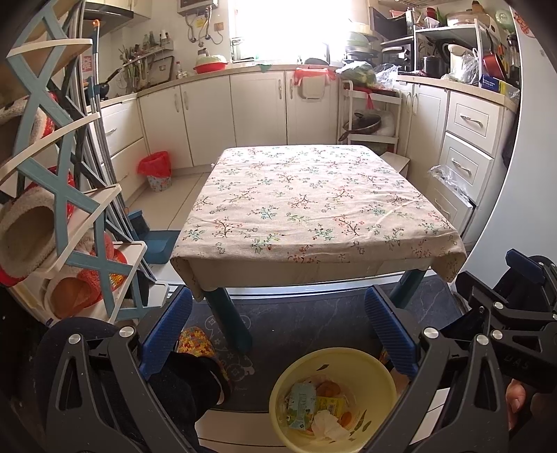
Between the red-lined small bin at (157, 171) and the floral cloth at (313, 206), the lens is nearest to the floral cloth.
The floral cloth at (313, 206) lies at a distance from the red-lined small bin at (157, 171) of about fifty-four inches.
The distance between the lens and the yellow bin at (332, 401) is fourteen inches.
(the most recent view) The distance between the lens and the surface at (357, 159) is twenty-three inches.
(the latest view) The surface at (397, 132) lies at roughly forty-six inches from the camera.
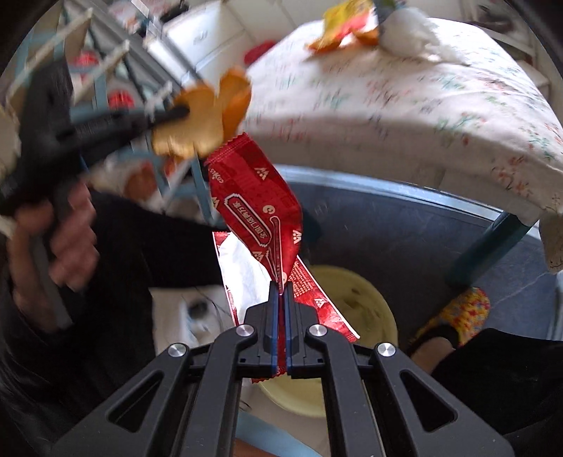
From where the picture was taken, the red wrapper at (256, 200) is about five inches away.
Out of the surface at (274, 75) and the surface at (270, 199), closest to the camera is the surface at (270, 199).
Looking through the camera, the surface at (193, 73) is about twenty-four inches away.
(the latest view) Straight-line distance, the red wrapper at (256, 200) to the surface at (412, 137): five inches.
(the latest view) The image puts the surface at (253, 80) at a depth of eleven inches.
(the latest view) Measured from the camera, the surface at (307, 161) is nine inches away.
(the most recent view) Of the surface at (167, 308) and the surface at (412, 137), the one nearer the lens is the surface at (412, 137).
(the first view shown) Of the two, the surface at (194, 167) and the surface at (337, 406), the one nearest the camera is the surface at (337, 406).
